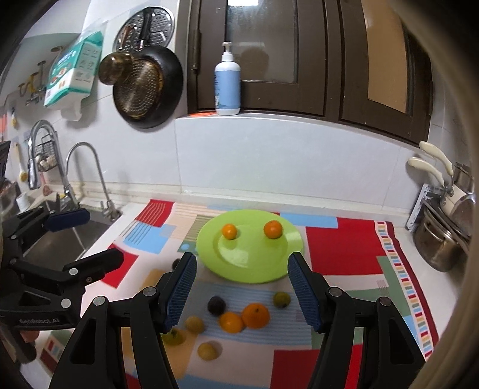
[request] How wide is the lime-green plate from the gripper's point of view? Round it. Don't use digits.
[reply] Twenty-one centimetres
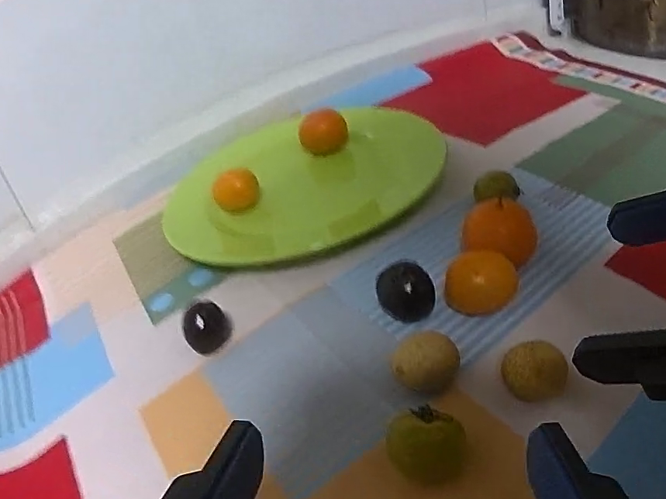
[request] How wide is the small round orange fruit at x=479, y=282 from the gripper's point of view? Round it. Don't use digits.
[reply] Four centimetres
